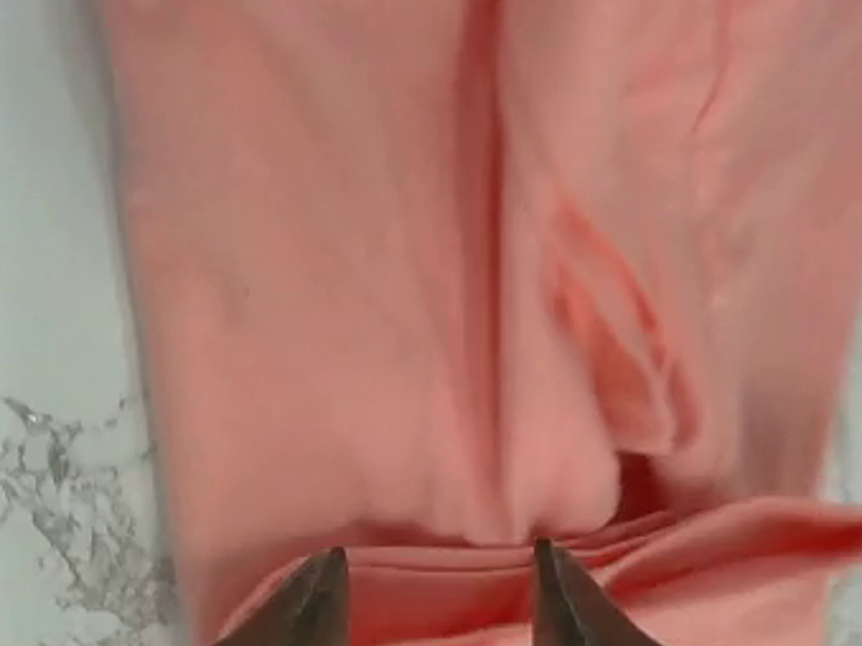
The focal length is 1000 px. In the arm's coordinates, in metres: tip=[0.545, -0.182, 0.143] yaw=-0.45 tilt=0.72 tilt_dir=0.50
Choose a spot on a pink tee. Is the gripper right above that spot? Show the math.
Pink tee: pixel (380, 207)
Going straight down, the gripper lands at: (230, 388)
Offset right in the picture ≈ 0.039 m
Offset up in the picture ≈ 0.042 m
Picture right, in the arm's axes = (cos(yaw), sin(yaw)) = (cos(-0.45), sin(-0.45)) = (0.900, -0.435)
Picture up, in the arm's axes = (-sin(yaw), cos(yaw)) = (0.435, 0.900)
Move = offset right × picture right + offset up × picture up = 0.039 × (0.900, -0.435) + 0.042 × (0.435, 0.900) = (0.053, 0.021) m
Target = tip + move = (0.545, -0.182) + (0.053, 0.021) = (0.598, -0.161) m
Distance to move = √(0.053² + 0.021²) = 0.057 m
Lined up (within 0.02 m)? 0.057 ≥ 0.02, so no
